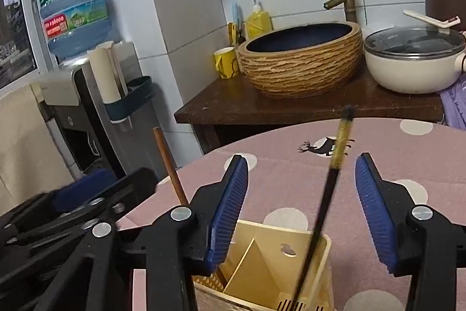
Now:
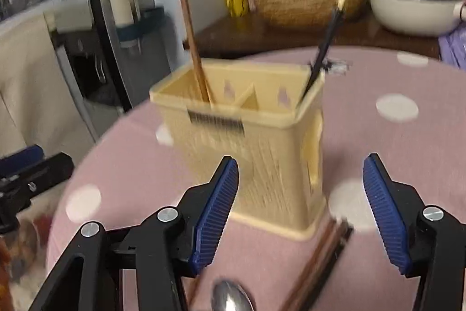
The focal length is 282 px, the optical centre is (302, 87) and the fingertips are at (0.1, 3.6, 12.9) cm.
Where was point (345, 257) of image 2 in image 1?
out of view
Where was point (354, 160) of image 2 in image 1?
[364, 266]
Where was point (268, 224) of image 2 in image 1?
out of view
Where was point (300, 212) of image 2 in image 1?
out of view
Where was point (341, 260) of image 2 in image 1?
out of view
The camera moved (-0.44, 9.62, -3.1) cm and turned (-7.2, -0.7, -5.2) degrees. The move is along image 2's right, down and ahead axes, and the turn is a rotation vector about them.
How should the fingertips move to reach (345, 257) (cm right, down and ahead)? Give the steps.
Same point in image 1: out of view, so can't triangulate
Estimated depth ≈ 23.1 cm
Right of the camera ≈ 4.1 cm
Down from the camera ≈ 16.1 cm
From the fingertips = (right, down, depth) - fingertips = (4.1, 16.1, 23.1) - (0.1, 3.6, 12.9) = (4.0, 12.5, 10.2) cm
Would closing now pinch that exact spot? no
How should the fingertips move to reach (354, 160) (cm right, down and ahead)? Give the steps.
Same point in image 1: (364, 266)
Lens distortion: too large to triangulate
Estimated depth ≈ 34.7 cm
Right of the camera ≈ 6.7 cm
Down from the camera ≈ 9.2 cm
From the fingertips = (right, down, depth) - fingertips = (6.7, 9.2, 34.7) - (0.1, 3.6, 12.9) = (6.6, 5.6, 21.8) cm
Would closing now pinch that exact spot? no
